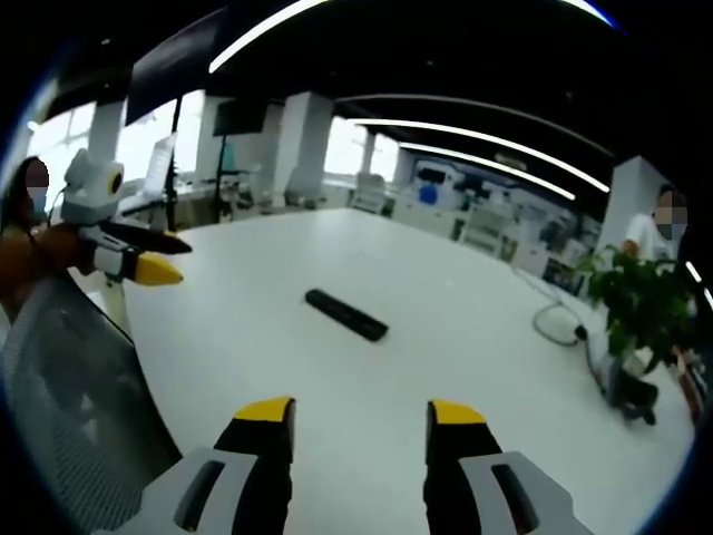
> If I'm looking through this camera, how far away is the table near (468, 379)?
A) 11in
B) 7in
A
> If I'm looking through this camera, how far away is the surface at (289, 330)?
A) 18in
B) 9in
C) 13in
C
> If I'm looking through this camera, how far away is the surface at (291, 310)?
A) 27in
B) 51in
C) 14in
C
> If I'm looking through this camera, how far away is the surface at (403, 249)?
A) 30in
B) 60in
A
> If I'm looking through this camera, how far away is the surface at (455, 130)?
A) 16in
B) 134in
C) 33in
D) 67in
B
> If I'm looking through this camera, how far away is the surface at (471, 322)?
A) 17in
B) 66in
C) 33in
A
> Is the surface at (519, 187) farther from the camera than the surface at (357, 272), or is it the other way around?
A) the surface at (357, 272)
B) the surface at (519, 187)
B
